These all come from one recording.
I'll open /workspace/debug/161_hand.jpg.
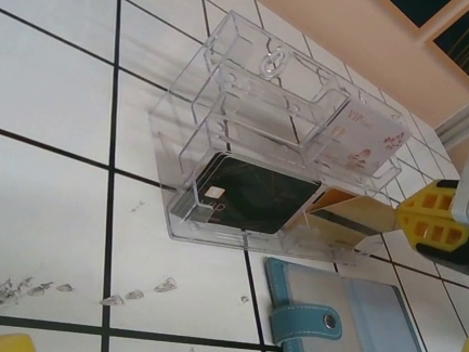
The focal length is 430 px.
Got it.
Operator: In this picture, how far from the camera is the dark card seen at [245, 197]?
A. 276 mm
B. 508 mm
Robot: A.
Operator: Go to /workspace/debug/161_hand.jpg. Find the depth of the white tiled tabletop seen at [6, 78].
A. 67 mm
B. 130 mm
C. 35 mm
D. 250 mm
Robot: D.
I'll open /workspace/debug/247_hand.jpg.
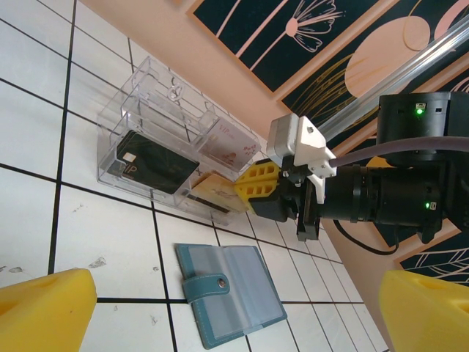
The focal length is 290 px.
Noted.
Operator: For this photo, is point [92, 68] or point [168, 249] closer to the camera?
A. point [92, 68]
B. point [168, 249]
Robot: B.
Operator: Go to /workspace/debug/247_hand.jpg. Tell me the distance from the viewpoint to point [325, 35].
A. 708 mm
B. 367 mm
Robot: A.
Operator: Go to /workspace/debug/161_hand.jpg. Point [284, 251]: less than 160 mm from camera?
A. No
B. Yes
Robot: A.
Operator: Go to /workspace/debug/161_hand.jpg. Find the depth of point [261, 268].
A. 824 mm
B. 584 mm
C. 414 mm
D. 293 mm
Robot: D.
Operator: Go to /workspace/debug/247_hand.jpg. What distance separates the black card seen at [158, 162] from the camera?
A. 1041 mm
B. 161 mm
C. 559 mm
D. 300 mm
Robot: D.
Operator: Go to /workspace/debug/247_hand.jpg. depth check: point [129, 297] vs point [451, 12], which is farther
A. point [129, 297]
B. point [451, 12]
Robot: B.
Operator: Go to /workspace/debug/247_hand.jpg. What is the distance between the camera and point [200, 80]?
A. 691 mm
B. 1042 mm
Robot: A.
